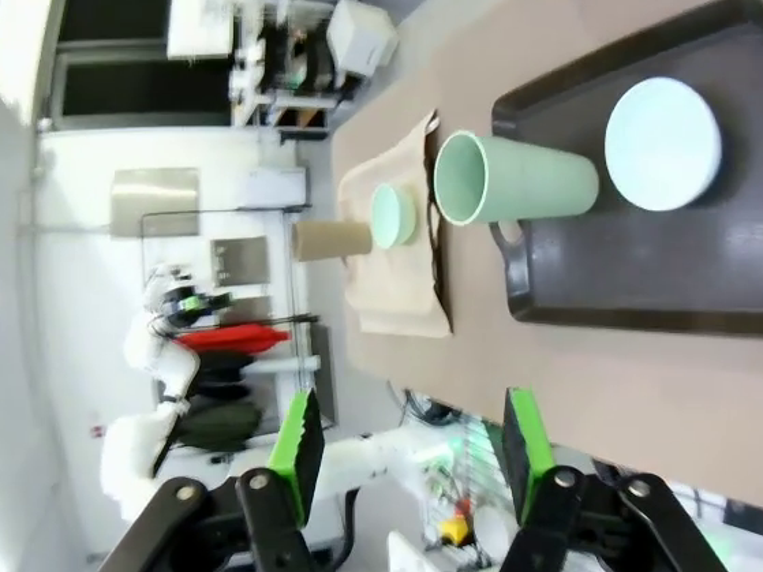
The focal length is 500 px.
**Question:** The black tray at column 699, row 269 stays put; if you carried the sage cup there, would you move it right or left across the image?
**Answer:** right

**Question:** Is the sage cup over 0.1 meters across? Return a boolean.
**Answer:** False

